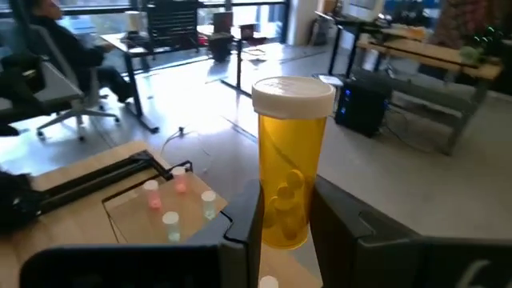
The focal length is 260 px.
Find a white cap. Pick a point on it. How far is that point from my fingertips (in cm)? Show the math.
Where the fingertips would meet: at (286, 188), depth ~ 10.9 cm
White cap: at (289, 97), depth ~ 7.4 cm
Ahead = object depth - fingertip depth = 7.4 - 10.9 = -3.5 cm
Right of the fingertips ~ -0.3 cm
Down from the fingertips ~ -3.2 cm
Distance = sqrt(ahead**2 + right**2 + down**2) = sqrt((-3.5)**2 + (-0.3)**2 + (-3.2)**2) = 4.8 cm
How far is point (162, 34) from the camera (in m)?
2.182
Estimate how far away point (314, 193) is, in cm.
9.2
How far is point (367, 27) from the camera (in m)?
3.045
